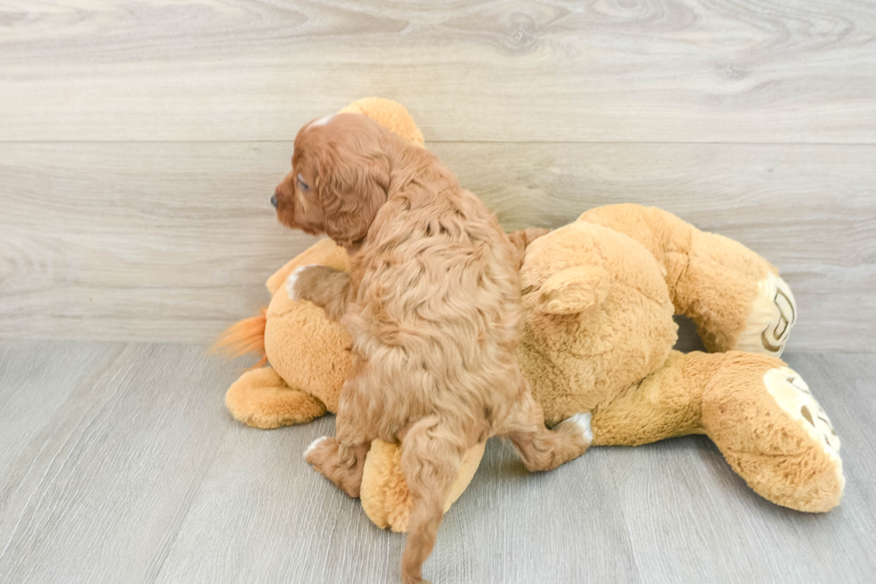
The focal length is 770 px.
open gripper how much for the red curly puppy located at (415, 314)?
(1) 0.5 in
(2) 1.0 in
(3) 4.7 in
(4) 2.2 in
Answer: (3)
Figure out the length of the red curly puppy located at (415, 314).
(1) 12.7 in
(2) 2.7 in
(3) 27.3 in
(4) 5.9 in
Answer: (1)
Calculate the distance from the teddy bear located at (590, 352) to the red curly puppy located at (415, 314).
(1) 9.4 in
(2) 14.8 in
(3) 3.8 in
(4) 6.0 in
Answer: (4)
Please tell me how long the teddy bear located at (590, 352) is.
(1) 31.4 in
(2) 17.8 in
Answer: (2)
